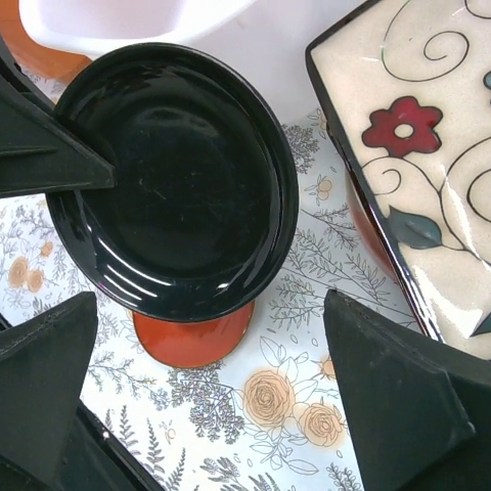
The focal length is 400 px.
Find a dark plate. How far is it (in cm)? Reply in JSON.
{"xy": [189, 235], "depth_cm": 23.3}
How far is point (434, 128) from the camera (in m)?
0.206
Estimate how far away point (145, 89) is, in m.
0.204
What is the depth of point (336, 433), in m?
0.260
